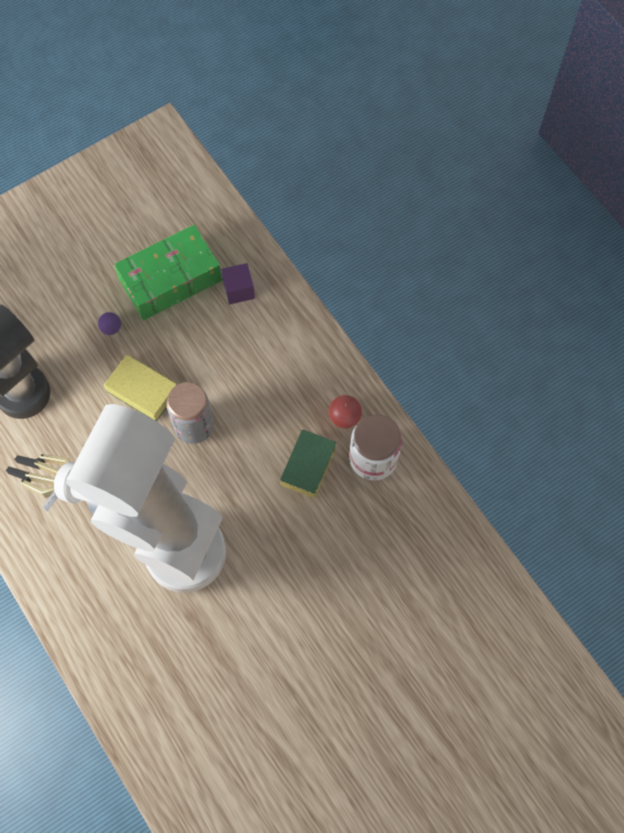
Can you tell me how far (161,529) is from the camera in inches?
63.61

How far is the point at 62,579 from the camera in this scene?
6.102 ft

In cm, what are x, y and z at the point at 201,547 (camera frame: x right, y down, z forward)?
(-17.8, 21.0, 174.0)

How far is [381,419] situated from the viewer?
6.043ft

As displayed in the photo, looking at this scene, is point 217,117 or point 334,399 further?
point 217,117

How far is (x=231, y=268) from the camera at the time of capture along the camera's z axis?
2.019 meters

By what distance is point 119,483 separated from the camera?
1407 millimetres

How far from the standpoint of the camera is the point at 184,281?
1.996 m

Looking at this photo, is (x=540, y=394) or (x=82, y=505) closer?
(x=82, y=505)

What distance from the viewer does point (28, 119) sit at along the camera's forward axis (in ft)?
10.347

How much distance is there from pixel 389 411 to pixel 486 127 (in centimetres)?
148.4

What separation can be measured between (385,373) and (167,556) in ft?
4.198

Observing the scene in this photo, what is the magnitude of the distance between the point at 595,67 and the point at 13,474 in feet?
5.966

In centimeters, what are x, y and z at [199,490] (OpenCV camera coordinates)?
(-19.9, 13.0, 191.8)

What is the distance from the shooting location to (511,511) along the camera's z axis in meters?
2.734

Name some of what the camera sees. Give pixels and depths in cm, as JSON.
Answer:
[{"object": "jar", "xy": [375, 447], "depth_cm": 182.4}, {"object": "sponge", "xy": [140, 387], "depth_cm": 195.6}]

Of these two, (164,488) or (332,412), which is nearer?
(164,488)

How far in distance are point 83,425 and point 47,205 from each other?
0.471m
